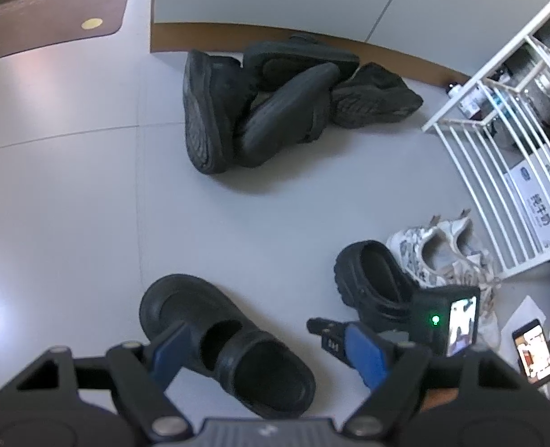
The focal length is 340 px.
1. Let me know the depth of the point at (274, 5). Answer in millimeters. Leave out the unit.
579
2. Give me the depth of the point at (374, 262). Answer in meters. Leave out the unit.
0.507
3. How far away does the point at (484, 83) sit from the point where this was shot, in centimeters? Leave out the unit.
60.8
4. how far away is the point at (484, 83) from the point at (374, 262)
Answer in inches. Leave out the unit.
20.5
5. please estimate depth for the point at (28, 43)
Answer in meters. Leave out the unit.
0.571
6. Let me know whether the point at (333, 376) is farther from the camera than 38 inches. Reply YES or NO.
NO
